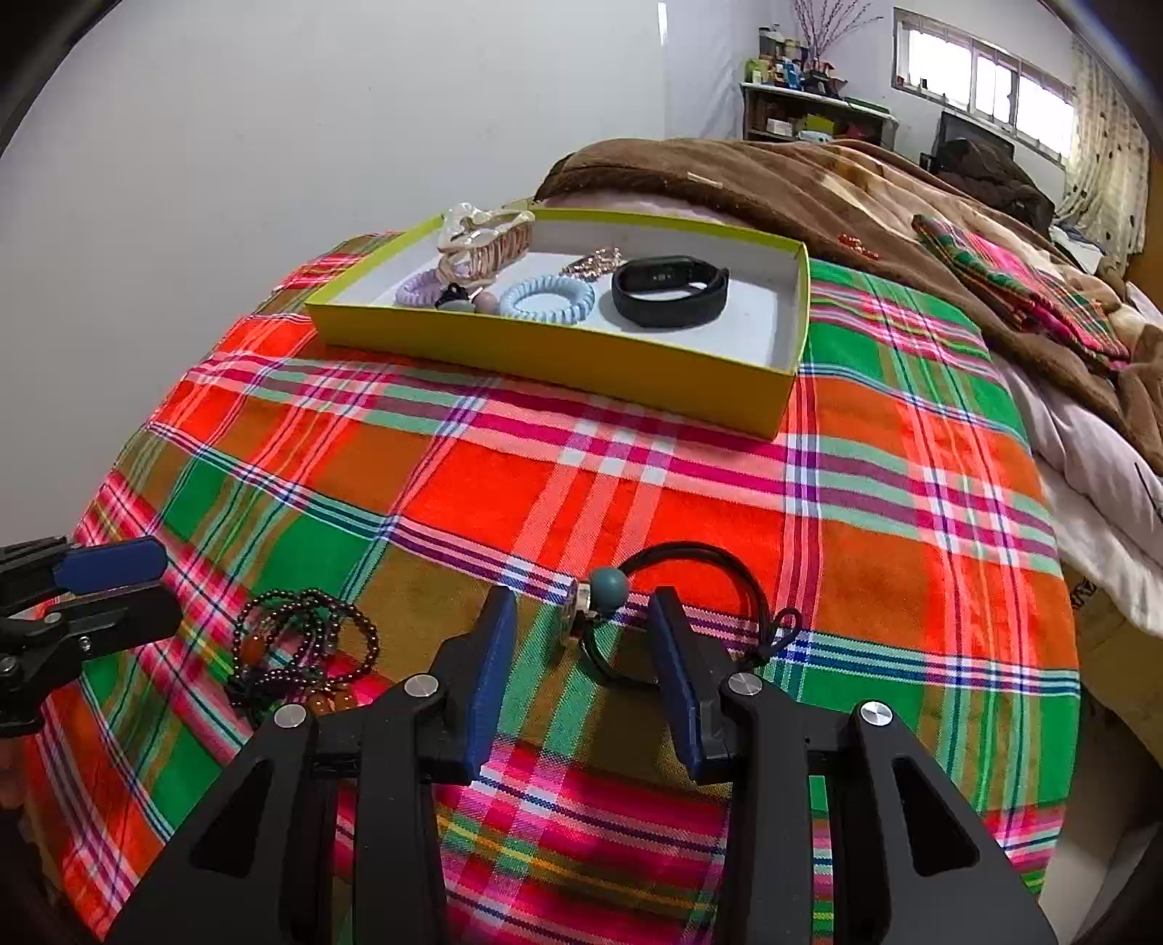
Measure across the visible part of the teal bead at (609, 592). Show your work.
Actual size ≈ 1.3 cm
Edges: (608, 566), (610, 613)
Size in the image = √((610 − 608)² + (613 − 566)²) = 47 px
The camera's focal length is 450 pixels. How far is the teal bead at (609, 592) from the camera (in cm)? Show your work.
Depth = focal length × actual size ÷ size in the image = 450 × 1.3 ÷ 47 = 12.4 cm
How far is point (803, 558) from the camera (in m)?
0.13
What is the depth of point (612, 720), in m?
0.11
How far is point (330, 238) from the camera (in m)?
0.76
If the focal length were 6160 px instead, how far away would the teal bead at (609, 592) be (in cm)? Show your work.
Depth = focal length × actual size ÷ size in the image = 6160 × 1.3 ÷ 47 = 170.4 cm
